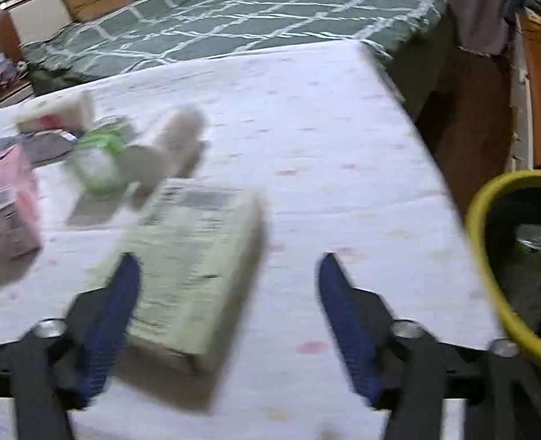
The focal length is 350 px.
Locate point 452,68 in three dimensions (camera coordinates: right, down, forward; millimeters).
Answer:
(1400, -1063, 2205)

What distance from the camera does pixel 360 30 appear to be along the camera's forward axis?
1.009m

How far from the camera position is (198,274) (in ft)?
0.583

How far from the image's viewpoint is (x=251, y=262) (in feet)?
0.722

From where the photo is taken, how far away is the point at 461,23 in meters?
2.191

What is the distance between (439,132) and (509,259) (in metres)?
1.560

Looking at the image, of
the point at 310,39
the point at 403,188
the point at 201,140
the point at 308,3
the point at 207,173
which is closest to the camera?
the point at 403,188

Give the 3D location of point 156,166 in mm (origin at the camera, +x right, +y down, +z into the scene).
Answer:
(-89, -41, 265)

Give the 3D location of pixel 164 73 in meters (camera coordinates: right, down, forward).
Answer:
(-0.143, -0.199, 0.439)

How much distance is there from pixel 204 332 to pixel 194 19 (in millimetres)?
1823

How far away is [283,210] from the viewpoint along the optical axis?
0.250 meters

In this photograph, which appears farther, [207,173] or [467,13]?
[467,13]

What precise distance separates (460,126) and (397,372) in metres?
1.993

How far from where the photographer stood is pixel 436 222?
8.79 inches

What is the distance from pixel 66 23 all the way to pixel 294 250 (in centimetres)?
250.8

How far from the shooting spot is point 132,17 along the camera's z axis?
179.8 centimetres

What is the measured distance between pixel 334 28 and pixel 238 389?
117.8 centimetres

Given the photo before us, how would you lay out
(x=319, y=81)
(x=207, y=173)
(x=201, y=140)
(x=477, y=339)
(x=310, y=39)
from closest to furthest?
(x=477, y=339), (x=207, y=173), (x=201, y=140), (x=319, y=81), (x=310, y=39)

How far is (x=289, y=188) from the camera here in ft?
0.873

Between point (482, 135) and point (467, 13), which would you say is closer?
point (482, 135)

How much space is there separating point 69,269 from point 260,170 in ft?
0.557

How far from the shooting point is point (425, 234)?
0.713 ft

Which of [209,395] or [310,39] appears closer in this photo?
[209,395]
